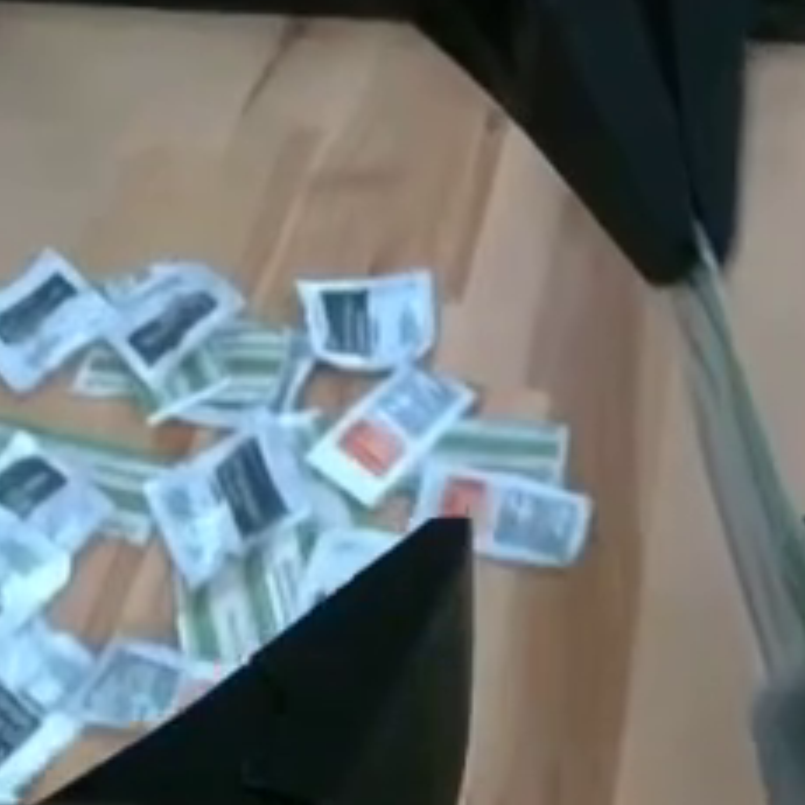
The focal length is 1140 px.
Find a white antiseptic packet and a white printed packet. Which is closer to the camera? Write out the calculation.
White antiseptic packet: at (26, 323), depth: about 46.5 cm
White printed packet: at (369, 453), depth: about 41.8 cm
Comparison: 41.8 < 46.5
Answer: white printed packet
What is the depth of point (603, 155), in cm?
14.0
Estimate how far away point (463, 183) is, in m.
0.506
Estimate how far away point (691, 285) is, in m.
0.139
